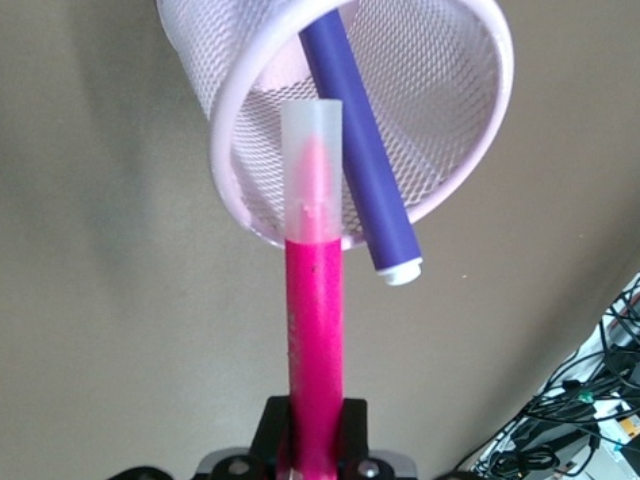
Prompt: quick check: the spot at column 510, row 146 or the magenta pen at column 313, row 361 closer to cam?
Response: The magenta pen at column 313, row 361 is closer.

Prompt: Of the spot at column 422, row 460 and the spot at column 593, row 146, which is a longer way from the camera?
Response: Farther: the spot at column 422, row 460

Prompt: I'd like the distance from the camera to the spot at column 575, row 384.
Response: 33.6 inches, roughly.

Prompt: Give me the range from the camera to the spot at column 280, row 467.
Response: About 5.3 inches.

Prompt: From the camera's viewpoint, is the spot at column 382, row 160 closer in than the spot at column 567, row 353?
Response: Yes.

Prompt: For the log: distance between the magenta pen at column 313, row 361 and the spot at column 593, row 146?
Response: Somewhere around 12.9 inches.

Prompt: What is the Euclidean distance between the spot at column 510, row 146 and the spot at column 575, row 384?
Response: Best guess: 26.6 inches.

